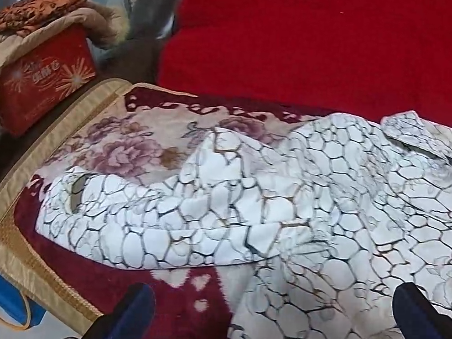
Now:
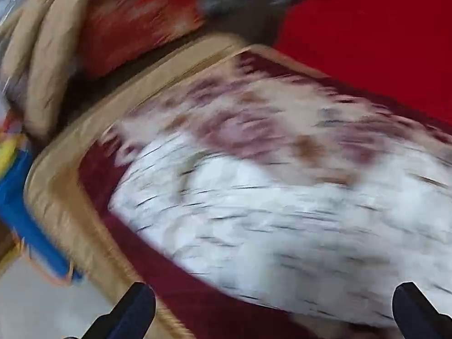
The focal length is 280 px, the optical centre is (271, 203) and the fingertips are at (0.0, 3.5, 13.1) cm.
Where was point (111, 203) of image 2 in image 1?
[36, 227]
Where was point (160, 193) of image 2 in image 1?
[63, 210]
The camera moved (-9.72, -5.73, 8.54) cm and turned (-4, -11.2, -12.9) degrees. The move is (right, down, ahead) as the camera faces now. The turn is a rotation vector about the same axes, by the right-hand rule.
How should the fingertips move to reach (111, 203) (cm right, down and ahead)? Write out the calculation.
Same point in image 1: (36, 227)
Lens distortion: too large to triangulate
Estimated depth ≈ 26.7 cm
Right of the camera ≈ -17.3 cm
Down from the camera ≈ 0.0 cm
From the fingertips = (right, down, depth) - fingertips = (-17.3, 0.0, 26.7) - (0.0, 3.5, 13.1) = (-17.3, -3.5, 13.6) cm
Between the fingers? no
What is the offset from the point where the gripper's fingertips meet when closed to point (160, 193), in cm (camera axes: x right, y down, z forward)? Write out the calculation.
Same point in image 1: (63, 210)
Lens distortion: too large to triangulate
Estimated depth ≈ 24.9 cm
Right of the camera ≈ -10.5 cm
Down from the camera ≈ -1.0 cm
From the fingertips = (right, down, depth) - fingertips = (-10.5, -1.0, 24.9) - (0.0, 3.5, 13.1) = (-10.5, -4.5, 11.8) cm
Between the fingers? no
